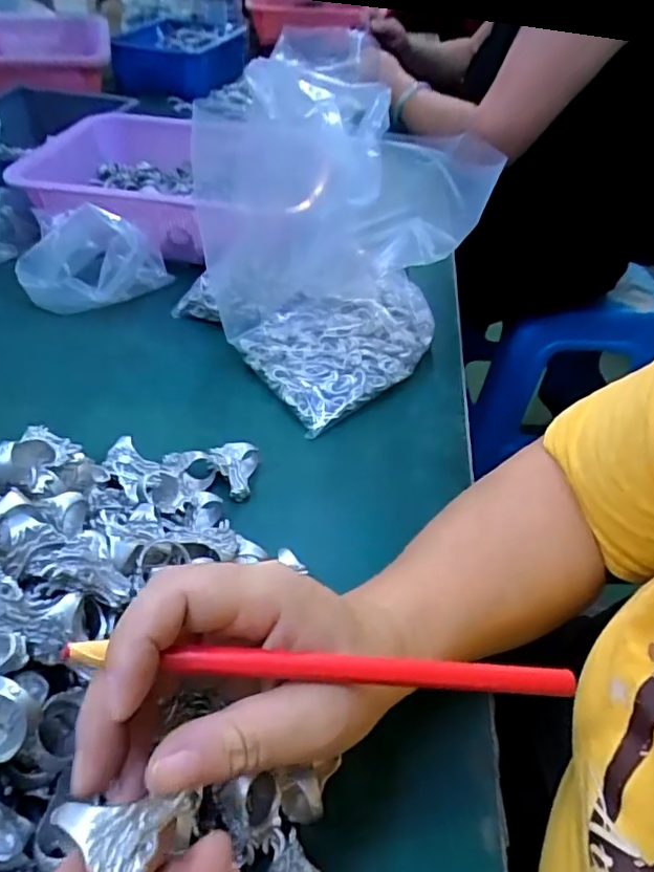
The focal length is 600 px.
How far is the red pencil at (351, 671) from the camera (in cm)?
19.9
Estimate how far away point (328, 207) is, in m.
0.383
